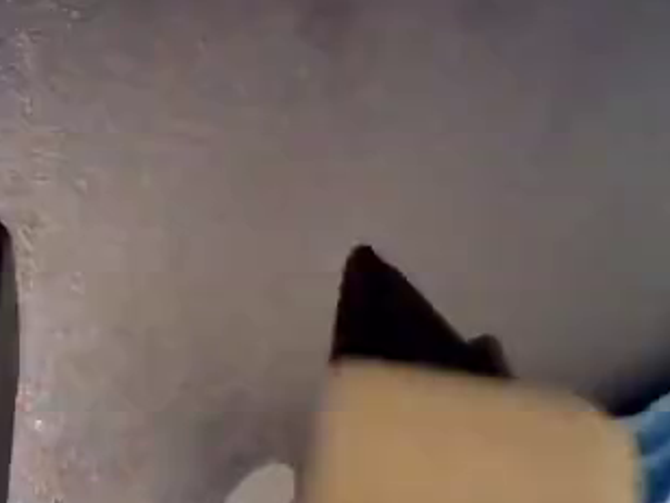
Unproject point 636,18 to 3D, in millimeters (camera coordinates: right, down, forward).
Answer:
(62, -48, 257)

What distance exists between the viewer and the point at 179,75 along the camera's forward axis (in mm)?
198

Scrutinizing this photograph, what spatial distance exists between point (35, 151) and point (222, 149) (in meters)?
0.036

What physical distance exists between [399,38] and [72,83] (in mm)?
66

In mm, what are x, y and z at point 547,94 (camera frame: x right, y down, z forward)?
(44, -32, 252)

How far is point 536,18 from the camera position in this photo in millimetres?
240

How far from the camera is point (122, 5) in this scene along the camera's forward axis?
187 millimetres

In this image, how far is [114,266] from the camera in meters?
0.204

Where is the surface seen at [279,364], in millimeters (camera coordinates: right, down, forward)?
(-12, 24, 243)

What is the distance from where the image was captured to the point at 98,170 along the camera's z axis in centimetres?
19.6

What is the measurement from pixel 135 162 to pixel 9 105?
2.6 cm

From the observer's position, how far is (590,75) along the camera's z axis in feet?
0.844

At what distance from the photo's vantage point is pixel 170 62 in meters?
0.196

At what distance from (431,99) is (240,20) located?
0.162ft

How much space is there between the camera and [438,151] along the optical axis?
0.241 m

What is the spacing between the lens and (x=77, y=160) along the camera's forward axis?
0.193 meters

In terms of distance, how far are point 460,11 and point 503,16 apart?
11 mm
